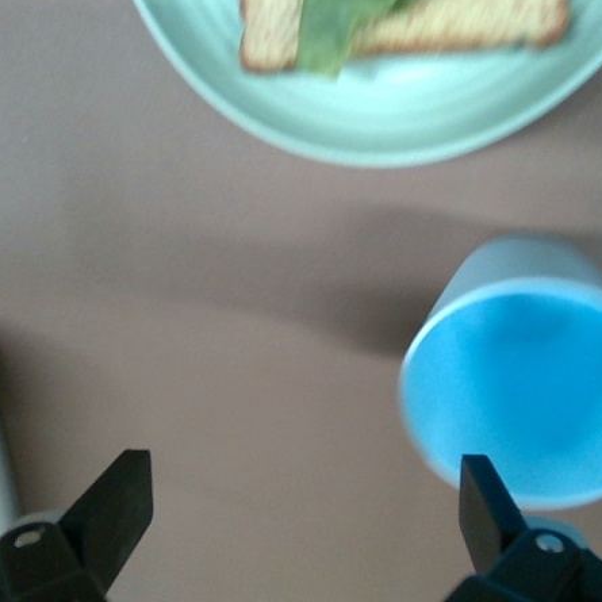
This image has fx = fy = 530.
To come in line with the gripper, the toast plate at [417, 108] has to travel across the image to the left.
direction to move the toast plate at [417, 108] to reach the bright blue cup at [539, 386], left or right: right
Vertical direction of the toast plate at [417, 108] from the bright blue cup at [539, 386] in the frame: up
